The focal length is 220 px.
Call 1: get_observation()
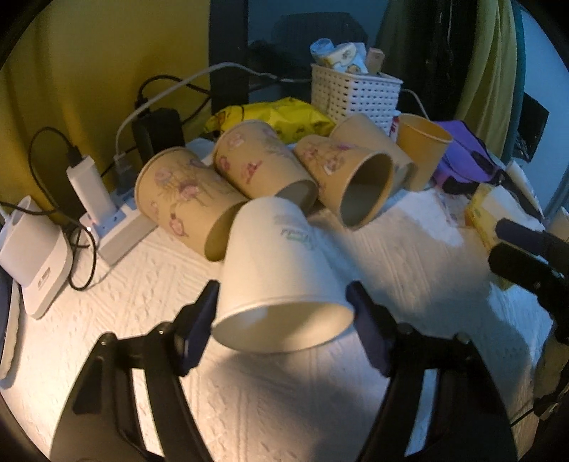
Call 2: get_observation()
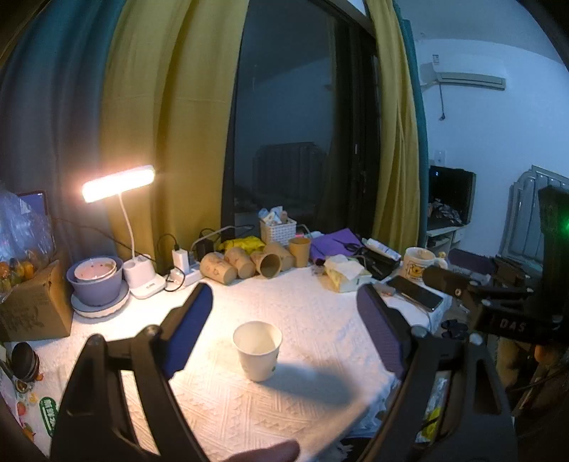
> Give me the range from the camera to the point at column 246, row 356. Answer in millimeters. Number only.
259
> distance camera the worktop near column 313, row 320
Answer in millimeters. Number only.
443
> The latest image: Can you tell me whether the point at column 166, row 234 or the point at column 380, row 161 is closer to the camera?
point at column 166, row 234
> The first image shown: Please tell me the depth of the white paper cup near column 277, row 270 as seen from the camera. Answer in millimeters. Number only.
90
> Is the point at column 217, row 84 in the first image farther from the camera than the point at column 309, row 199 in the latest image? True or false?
False
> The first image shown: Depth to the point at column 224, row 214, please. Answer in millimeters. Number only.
136
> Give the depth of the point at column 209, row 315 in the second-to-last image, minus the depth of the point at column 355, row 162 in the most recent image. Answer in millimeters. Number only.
-1083
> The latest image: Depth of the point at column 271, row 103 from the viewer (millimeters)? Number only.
806
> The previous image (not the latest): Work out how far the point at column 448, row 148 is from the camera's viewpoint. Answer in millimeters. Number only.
259
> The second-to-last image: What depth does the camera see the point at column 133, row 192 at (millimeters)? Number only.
182
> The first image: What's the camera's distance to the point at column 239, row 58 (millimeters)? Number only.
211
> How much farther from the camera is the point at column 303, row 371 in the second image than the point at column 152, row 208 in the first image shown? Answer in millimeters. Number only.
161
